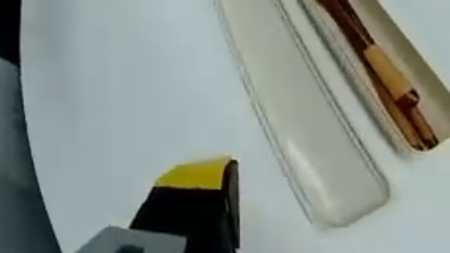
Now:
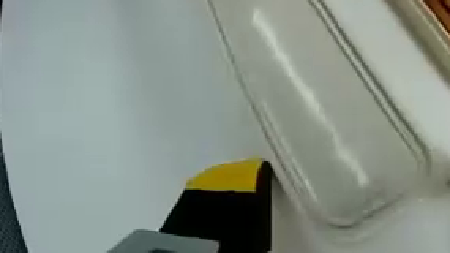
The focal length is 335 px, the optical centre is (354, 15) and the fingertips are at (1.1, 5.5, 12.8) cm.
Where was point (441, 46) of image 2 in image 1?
[387, 126]
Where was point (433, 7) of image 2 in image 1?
[384, 100]
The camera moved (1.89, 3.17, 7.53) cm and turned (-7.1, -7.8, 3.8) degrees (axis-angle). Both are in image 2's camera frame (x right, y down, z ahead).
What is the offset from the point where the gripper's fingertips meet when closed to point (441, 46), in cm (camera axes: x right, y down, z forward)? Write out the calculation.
Match in image 1: (387, 126)
Lens distortion: too large to triangulate
Estimated depth ≈ 13.8 cm
Right of the camera = (x - centre x) * depth / focal length = (441 - 354) * 13.8 / 335 = 3.6 cm
Down from the camera = (y - centre y) * depth / focal length = (46 - 15) * 13.8 / 335 = 1.3 cm
Offset = (right, down, depth) - fingertips = (3.6, 1.3, 13.8) - (1.1, 5.5, 12.8) = (2.5, -4.2, 1.0) cm
Between the fingers? no
